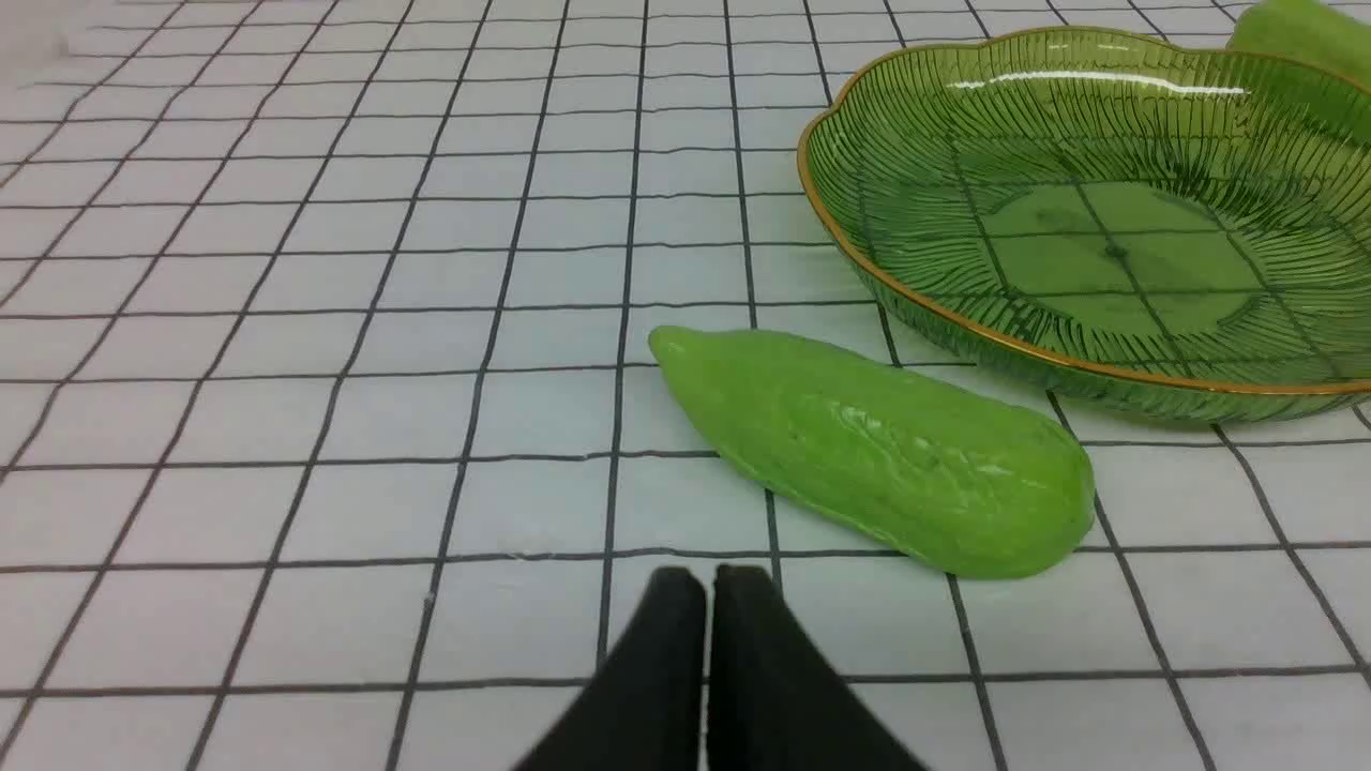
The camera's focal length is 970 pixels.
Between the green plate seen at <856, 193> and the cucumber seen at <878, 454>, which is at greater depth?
The green plate.

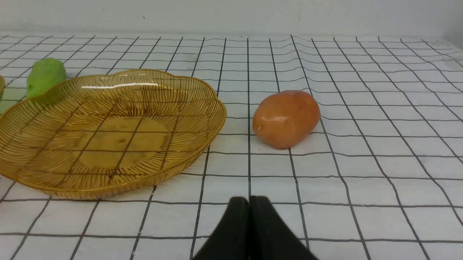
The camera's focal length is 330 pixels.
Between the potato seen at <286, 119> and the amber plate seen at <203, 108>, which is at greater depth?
The amber plate.

